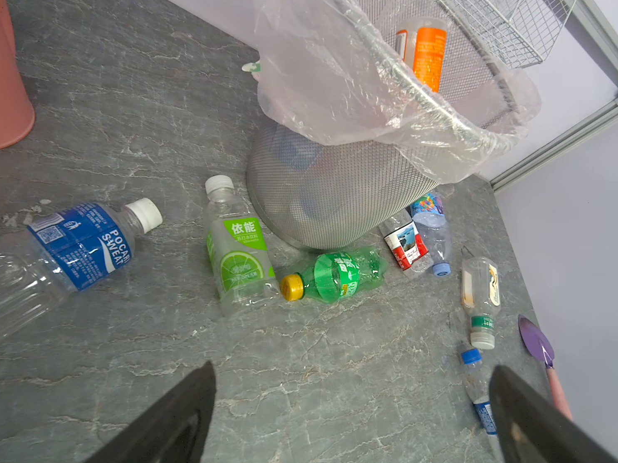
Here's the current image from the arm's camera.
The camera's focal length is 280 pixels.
Q: Quick sanity check: is the blue-labelled bottle located at (78, 248) closer than 10cm to the end effector tips?
A: no
Q: How much does the wrist need to advance for the fingertips to be even with the lime-labelled bottle located at (240, 252)? Measure in cm.
A: 19.9cm
Q: How big is the gap between the gripper tips and the green bottle located at (338, 276)? Measure in cm.
A: 26.5cm
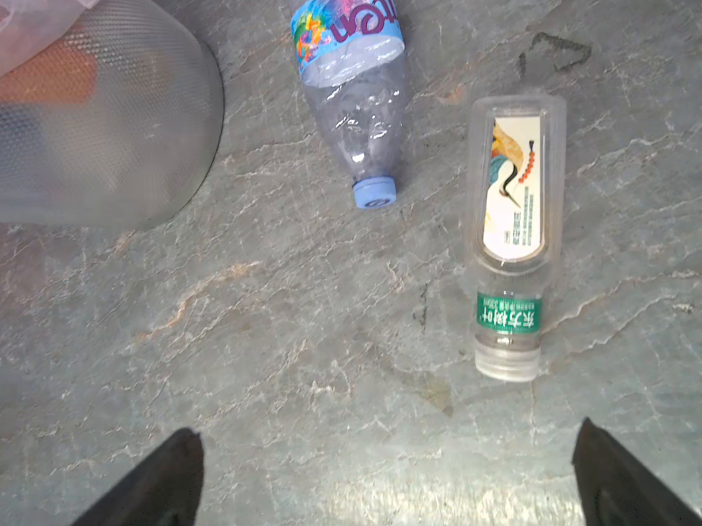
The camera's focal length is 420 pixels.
Q: Quick sanity check: is the green-banded bottle located at (511, 216) closer than 30cm to the end effector tips?
A: yes
Q: How much does the wrist need to advance for the fingertips to be even with the crushed bottle located at (354, 69)? Measure in cm.
A: 26.4cm
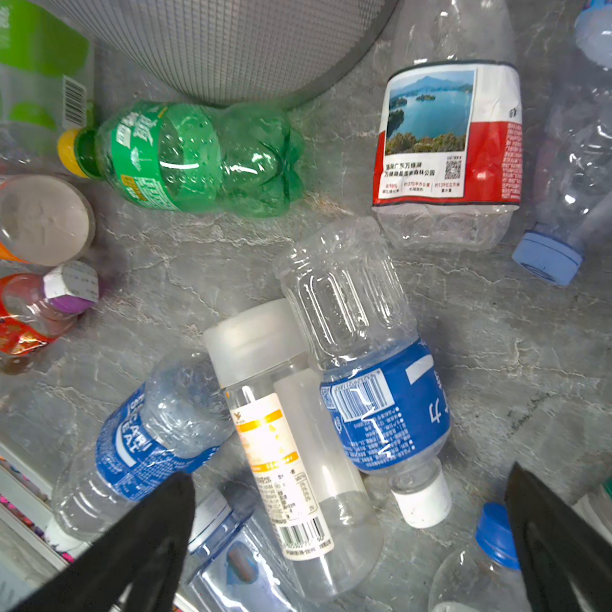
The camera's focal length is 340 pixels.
Q: Quick sanity check: is the white-capped bottle located at (279, 424) closer than 6.3cm to the end effector tips?
A: no
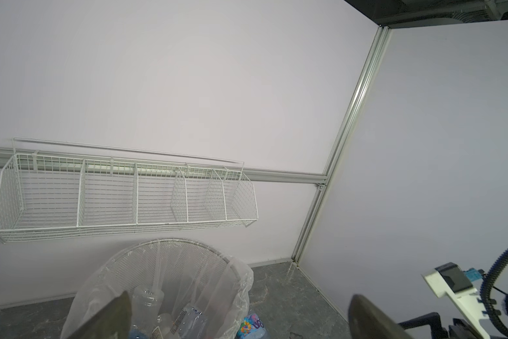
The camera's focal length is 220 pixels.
Q: Quick sanity check: is the bin located at (180, 244) closer than 20cm to the end effector tips?
A: no
